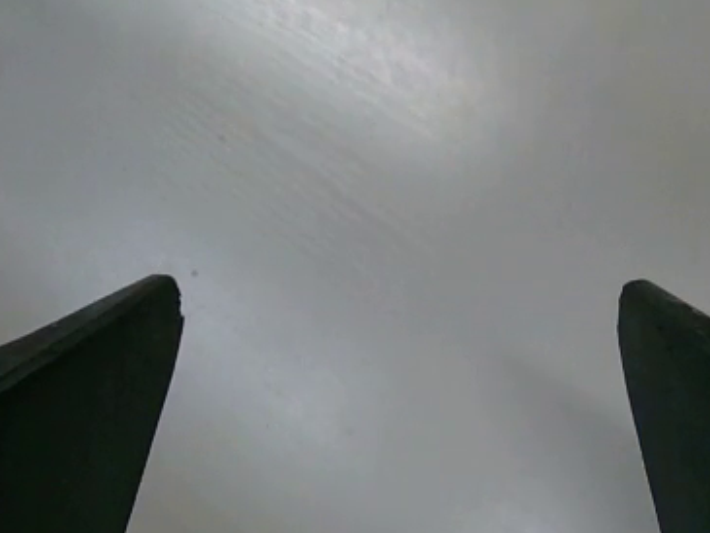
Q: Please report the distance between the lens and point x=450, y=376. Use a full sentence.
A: Looking through the camera, point x=450, y=376 is about 32.4 cm away.
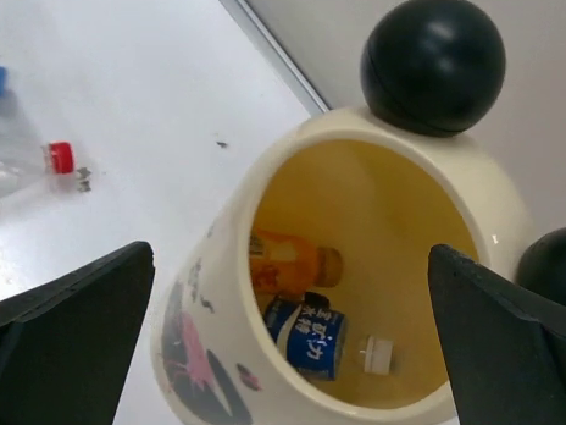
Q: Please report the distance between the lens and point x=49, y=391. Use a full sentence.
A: Looking through the camera, point x=49, y=391 is about 9.5 cm away.
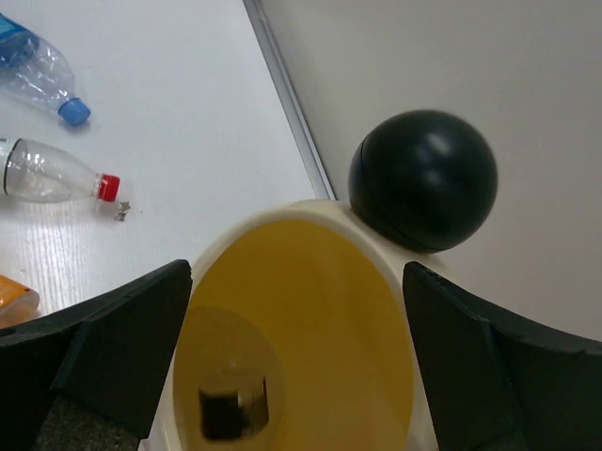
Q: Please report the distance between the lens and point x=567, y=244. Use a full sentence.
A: Looking through the camera, point x=567, y=244 is about 37.6 cm away.
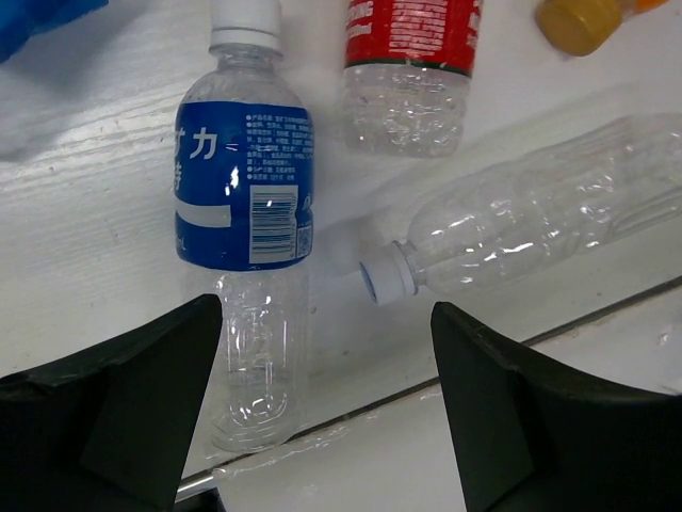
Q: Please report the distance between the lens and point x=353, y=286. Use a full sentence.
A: Looking through the camera, point x=353, y=286 is about 26.5 cm away.
